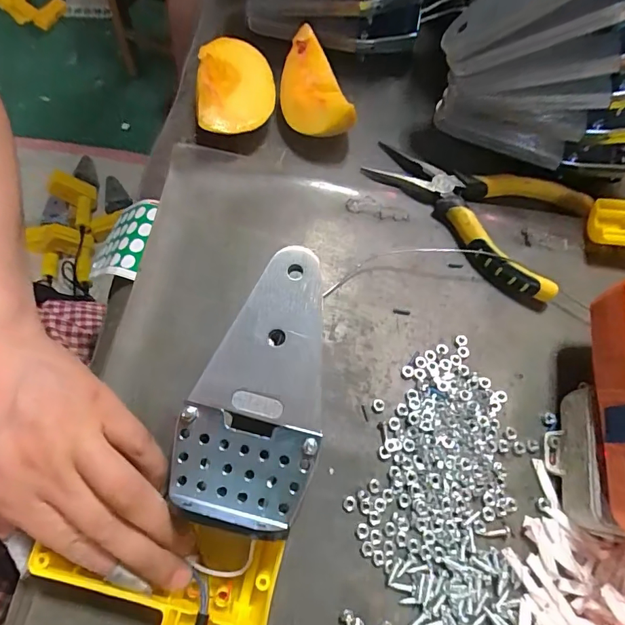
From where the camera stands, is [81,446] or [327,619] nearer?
[81,446]

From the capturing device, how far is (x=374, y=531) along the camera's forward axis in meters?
0.24

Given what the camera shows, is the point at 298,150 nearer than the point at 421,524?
No

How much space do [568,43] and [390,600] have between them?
0.32m

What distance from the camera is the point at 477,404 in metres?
0.27

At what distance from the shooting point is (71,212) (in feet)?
3.63

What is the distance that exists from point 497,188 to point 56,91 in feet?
5.22

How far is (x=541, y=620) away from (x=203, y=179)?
321mm

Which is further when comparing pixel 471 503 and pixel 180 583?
pixel 471 503

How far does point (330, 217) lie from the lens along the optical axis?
0.31 metres

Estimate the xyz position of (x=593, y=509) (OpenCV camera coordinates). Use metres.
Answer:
(0.141, 0.100, 0.228)

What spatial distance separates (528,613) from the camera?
225 millimetres

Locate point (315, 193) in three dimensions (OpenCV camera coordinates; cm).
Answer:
(0.2, -8.1, 30.6)

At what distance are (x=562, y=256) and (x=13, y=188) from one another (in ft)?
1.18

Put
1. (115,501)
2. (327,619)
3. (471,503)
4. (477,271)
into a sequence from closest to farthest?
(115,501), (327,619), (471,503), (477,271)

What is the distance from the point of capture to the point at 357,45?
352 millimetres

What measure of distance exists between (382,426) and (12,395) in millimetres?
193

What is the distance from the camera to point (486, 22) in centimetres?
28.8

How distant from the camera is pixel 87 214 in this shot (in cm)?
111.4

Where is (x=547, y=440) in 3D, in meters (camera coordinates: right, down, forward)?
(0.135, 0.075, 0.262)

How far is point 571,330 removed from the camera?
0.30 metres

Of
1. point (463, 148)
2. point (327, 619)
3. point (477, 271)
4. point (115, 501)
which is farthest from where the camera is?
point (463, 148)

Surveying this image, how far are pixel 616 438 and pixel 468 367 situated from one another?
0.263ft
